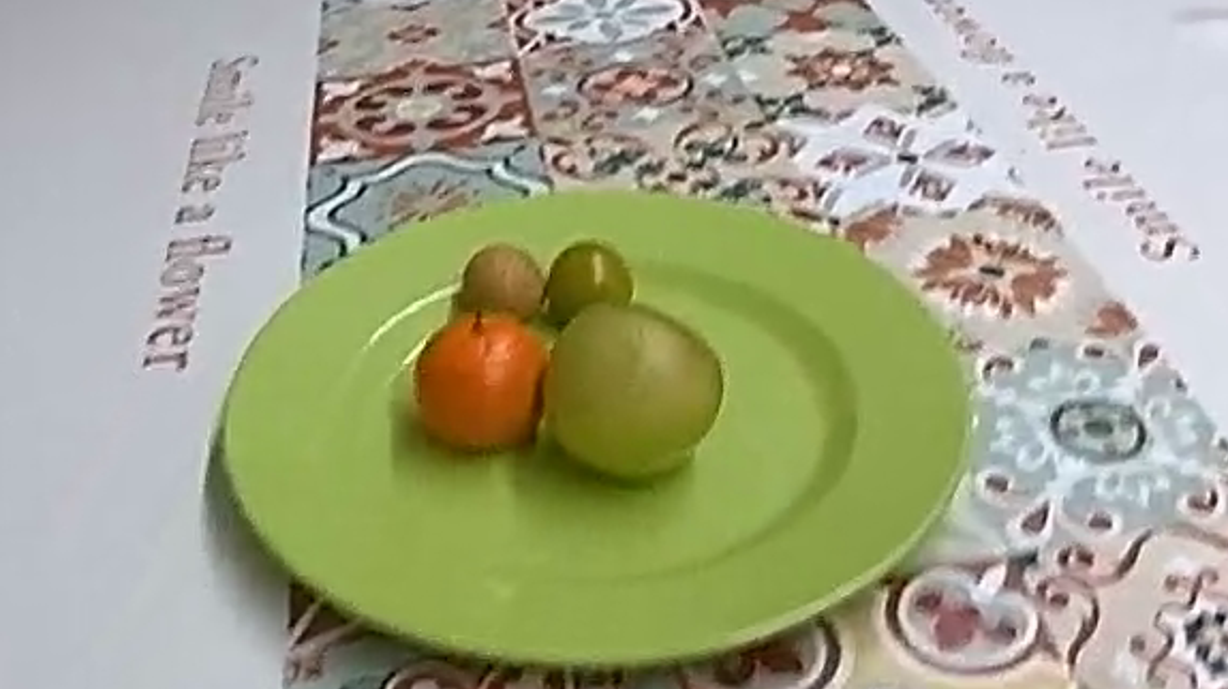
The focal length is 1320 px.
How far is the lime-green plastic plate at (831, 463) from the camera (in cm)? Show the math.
Real size ~ 21.8 cm
Opposite edges: (221, 429), (970, 429)
Apparent size = 970 - 221 = 749 px
Distance from the camera = focal length * real size / apparent size = 1320 * 21.8 / 749 = 38.4 cm
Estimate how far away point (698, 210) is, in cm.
46.3
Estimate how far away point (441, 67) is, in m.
0.639
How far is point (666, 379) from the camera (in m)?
0.353
